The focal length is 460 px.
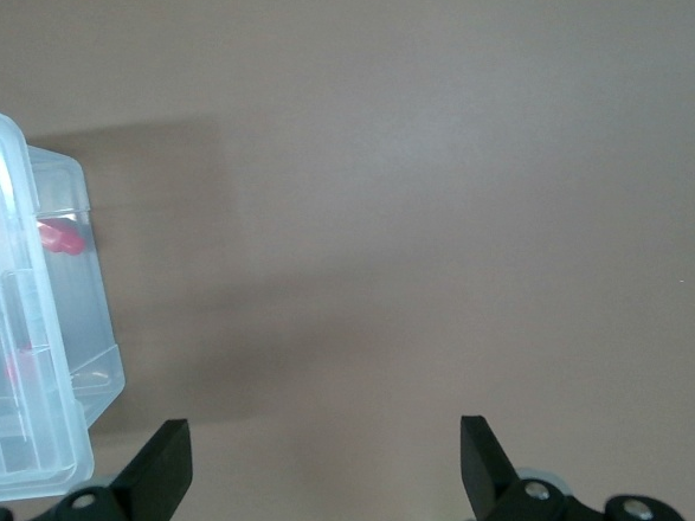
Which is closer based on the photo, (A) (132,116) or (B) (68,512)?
(B) (68,512)

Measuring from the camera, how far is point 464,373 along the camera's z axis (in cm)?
63.9

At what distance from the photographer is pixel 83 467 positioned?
48.8 cm

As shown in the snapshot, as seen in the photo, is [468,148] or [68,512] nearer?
[68,512]

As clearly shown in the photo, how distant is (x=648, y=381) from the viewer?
24.80 inches

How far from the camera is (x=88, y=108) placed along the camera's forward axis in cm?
60.6

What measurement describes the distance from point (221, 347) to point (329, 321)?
0.515 ft

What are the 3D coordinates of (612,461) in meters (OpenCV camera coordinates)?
(0.384, 0.290, 0.649)

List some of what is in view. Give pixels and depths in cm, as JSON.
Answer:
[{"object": "box", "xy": [45, 445], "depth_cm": 49.1}]

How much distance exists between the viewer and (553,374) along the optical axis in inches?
24.95

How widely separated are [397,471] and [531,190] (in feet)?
1.446

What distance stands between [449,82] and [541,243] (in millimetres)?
245

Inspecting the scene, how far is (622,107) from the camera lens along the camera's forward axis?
0.578 m

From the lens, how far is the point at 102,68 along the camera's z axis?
0.598 meters

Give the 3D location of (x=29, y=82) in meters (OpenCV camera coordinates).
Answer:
(-0.418, -0.234, 0.605)

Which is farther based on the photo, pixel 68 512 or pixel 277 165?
pixel 277 165

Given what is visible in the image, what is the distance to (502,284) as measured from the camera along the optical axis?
2.028ft

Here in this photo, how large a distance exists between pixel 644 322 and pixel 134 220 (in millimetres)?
713
